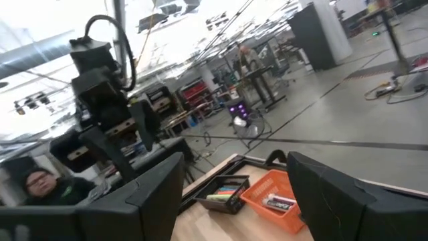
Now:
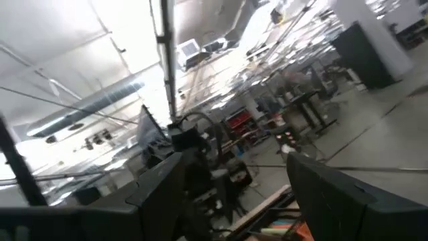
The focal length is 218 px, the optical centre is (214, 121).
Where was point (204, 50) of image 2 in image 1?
[160, 11]
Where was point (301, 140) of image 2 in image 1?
[252, 114]
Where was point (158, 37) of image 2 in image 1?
out of view
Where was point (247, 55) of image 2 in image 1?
[206, 23]
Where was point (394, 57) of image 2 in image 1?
[338, 42]
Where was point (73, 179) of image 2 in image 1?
[0, 148]
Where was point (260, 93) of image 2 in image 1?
[217, 65]
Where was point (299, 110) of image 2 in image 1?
[253, 84]
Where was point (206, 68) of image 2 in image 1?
[161, 32]
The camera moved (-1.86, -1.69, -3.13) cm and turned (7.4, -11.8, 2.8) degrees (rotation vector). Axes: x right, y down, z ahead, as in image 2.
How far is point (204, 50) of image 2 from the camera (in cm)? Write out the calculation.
Same point in image 1: (160, 11)
Lens distortion: small
Without the rotation = (160, 11) rotated by (-7.4, 11.8, -2.8) degrees = (203, 48)
Parallax in y = 48 - 50 = -2 px, too small to triangulate
Depth by eye ≈ 397.4 cm
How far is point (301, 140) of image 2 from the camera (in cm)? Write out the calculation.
Same point in image 1: (252, 114)
Lens distortion: small
Without the rotation = (252, 114) rotated by (-7.4, 11.8, -2.8) degrees = (301, 140)
Parallax in x = 301 - 301 = 0 px, too small to triangulate
Depth by eye ≈ 368.5 cm
